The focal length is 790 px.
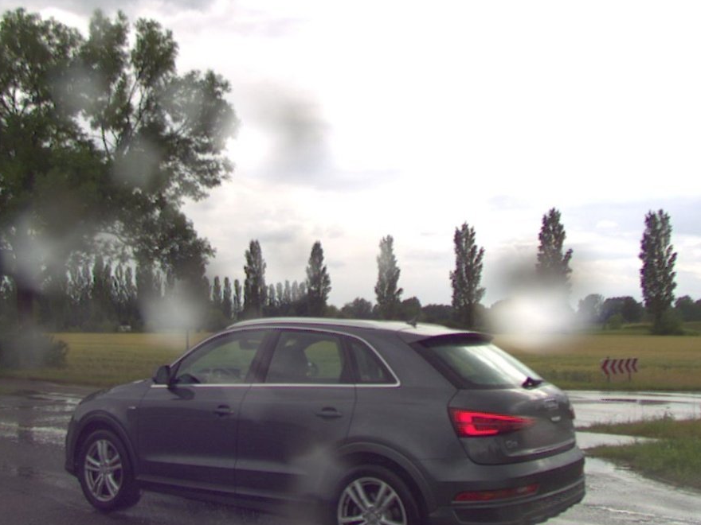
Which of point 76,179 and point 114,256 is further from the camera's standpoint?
point 114,256

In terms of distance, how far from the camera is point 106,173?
944 inches

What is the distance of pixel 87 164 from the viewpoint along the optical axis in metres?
23.5

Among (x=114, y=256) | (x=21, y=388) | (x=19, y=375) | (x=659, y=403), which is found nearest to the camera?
(x=659, y=403)

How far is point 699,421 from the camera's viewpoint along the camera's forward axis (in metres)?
4.00

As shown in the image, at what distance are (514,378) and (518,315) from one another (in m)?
1.37

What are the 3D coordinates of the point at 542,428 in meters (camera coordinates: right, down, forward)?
(0.98, 0.84, 4.23)

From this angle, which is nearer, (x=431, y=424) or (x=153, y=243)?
(x=431, y=424)

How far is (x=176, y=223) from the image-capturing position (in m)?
25.6

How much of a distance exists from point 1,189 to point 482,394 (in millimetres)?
22458

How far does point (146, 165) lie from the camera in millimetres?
24090

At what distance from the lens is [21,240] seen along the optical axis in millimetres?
22663

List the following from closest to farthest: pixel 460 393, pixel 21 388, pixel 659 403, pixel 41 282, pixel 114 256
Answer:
pixel 659 403 → pixel 460 393 → pixel 21 388 → pixel 41 282 → pixel 114 256

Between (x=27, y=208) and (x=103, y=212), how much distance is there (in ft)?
10.6

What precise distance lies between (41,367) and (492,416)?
2511 cm

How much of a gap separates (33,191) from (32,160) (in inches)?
46.2

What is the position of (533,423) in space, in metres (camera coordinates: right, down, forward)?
(0.95, 0.83, 4.32)

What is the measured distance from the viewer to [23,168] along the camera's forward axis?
24145 millimetres

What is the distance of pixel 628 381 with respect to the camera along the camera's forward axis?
13.9 ft

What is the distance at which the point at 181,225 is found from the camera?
83.1 feet

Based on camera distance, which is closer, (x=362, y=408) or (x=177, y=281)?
(x=362, y=408)

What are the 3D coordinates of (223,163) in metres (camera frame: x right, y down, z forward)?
(-5.01, -3.78, 31.08)

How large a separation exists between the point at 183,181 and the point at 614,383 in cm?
2472
